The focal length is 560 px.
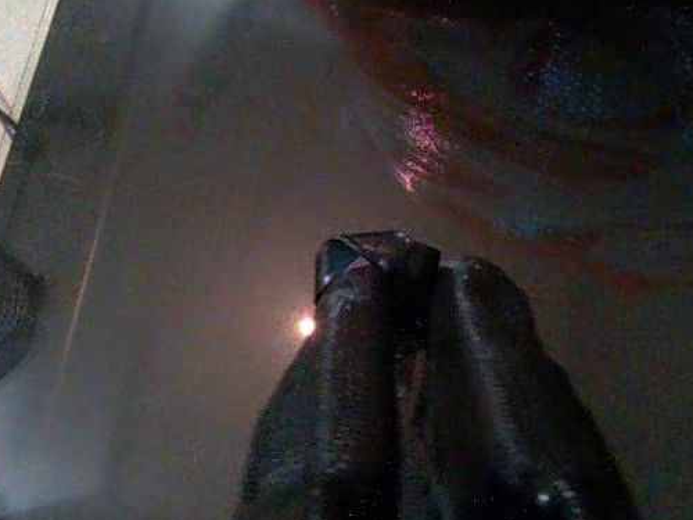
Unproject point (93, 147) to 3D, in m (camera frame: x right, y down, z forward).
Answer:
(-0.093, -0.041, 0.207)

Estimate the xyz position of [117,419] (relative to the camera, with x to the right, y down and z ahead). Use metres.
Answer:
(-0.072, 0.050, 0.180)

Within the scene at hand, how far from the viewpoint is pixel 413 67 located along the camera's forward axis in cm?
18.6

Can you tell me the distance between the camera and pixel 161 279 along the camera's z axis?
0.19 meters

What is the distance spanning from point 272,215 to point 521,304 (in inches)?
4.36

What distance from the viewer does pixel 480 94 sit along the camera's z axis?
0.18 m

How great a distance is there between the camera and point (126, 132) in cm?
20.5

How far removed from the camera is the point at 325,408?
0.211ft

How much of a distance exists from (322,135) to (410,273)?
0.330 feet

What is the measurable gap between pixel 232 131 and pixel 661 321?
0.476ft

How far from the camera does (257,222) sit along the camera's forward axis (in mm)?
182

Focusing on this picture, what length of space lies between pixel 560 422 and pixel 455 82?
14.2 cm

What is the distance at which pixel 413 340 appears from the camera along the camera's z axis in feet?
0.32

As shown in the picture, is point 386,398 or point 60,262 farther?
point 60,262

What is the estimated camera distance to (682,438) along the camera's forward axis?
5.52 inches

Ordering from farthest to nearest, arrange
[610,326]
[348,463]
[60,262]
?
[60,262] > [610,326] > [348,463]

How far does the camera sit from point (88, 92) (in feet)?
0.71

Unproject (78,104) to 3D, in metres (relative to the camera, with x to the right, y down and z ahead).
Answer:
(-0.103, -0.060, 0.215)

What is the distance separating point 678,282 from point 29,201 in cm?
21.7

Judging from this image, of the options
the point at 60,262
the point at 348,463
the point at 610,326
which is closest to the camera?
the point at 348,463

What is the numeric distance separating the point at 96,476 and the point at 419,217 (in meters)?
0.13

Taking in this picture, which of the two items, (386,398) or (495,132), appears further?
(495,132)
